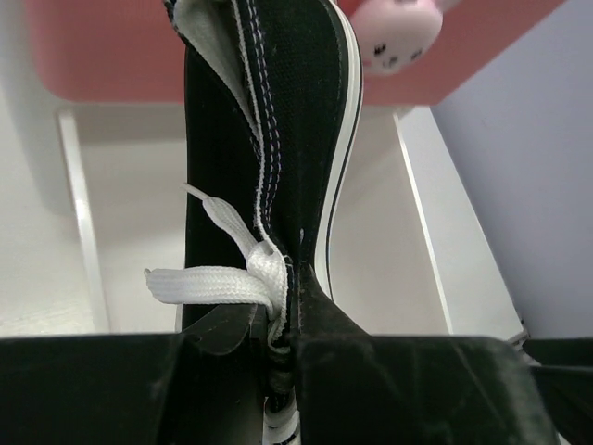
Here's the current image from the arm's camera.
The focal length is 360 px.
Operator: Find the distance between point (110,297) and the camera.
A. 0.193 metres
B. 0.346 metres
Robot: B.
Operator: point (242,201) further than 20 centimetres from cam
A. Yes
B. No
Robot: B.
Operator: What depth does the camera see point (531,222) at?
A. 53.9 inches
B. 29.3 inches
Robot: B.
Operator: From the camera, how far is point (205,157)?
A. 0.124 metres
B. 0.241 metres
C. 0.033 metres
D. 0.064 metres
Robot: A.
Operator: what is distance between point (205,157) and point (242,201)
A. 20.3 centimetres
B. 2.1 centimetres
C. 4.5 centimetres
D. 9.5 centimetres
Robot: B.
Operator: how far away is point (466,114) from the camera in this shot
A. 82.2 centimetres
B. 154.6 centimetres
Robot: A.
